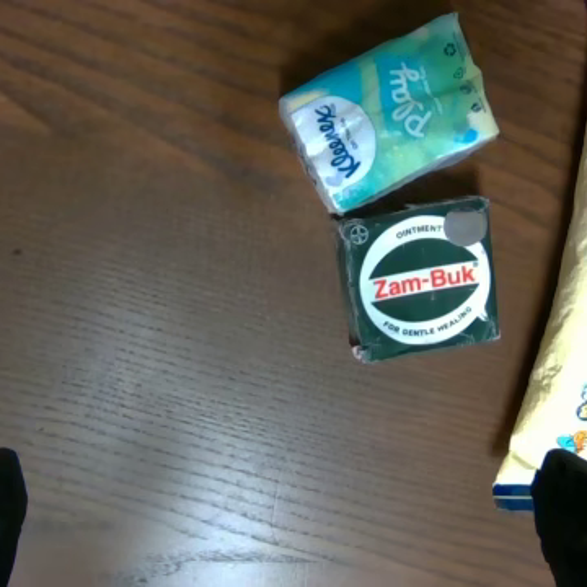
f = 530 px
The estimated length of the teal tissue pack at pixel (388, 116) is 0.08 m.
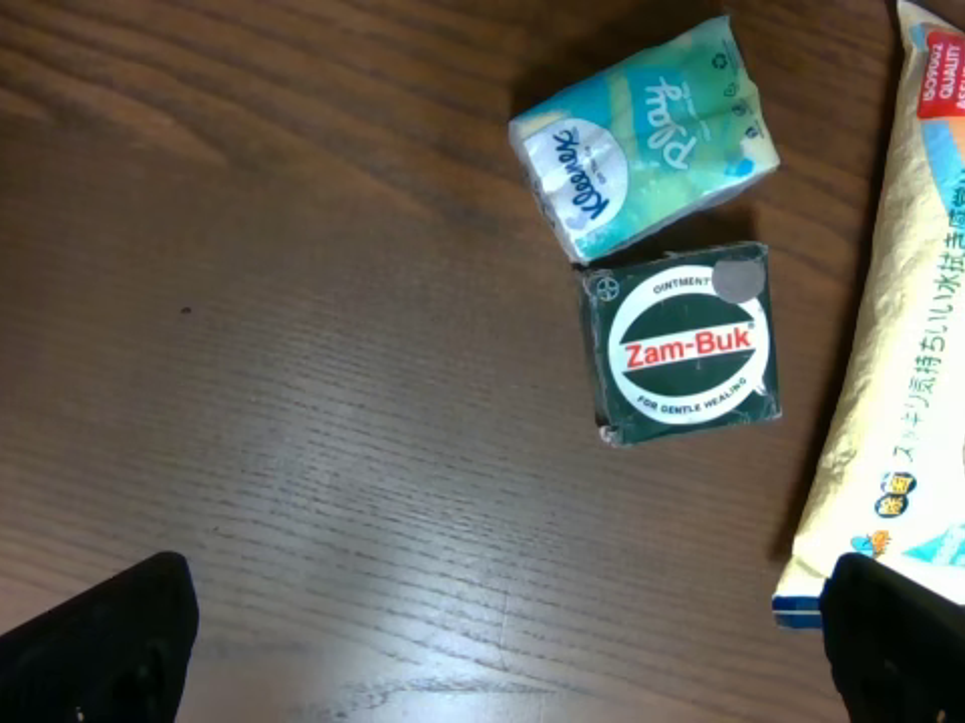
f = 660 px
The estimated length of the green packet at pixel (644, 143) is 0.08 m.
